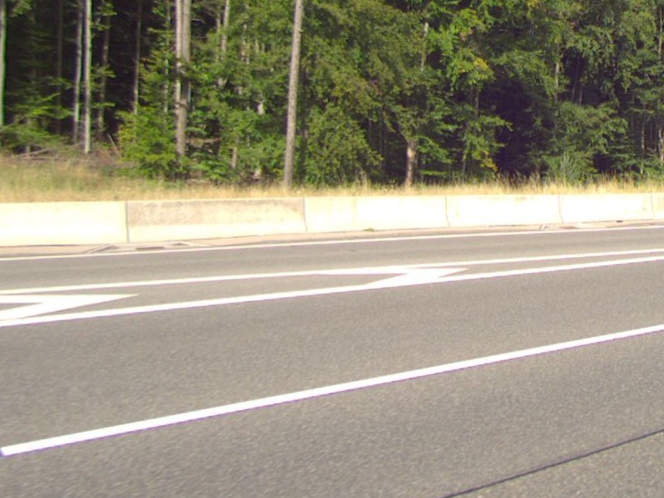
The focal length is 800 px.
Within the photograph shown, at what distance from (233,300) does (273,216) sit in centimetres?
818

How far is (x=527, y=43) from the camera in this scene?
50.0 metres

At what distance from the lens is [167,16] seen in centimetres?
5639

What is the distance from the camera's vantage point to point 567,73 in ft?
191

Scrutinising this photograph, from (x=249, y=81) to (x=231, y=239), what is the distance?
21979mm

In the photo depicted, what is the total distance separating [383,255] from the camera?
13433 mm

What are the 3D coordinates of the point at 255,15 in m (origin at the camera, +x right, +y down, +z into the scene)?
(-3.33, -10.00, 36.11)

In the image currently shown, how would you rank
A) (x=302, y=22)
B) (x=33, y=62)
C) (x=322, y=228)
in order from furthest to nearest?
1. (x=33, y=62)
2. (x=302, y=22)
3. (x=322, y=228)

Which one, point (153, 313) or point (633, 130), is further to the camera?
point (633, 130)

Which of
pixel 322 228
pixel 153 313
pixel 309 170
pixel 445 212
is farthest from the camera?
pixel 309 170

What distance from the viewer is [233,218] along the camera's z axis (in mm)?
16987

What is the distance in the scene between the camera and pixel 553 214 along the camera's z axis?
2002 cm

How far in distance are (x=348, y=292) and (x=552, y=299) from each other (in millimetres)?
2427

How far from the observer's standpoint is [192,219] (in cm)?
1670

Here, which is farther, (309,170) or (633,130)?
(633,130)

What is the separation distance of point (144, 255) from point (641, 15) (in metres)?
52.8

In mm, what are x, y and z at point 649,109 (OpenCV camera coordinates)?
(29160, -12243, 69141)

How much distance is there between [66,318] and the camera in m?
8.40

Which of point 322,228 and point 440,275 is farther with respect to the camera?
point 322,228

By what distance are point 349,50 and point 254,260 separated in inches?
1066

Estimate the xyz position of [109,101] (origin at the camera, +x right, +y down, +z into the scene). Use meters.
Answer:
(-18.02, -11.92, 70.28)

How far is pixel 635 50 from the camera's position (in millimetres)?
64101

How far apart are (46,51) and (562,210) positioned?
46.8 m
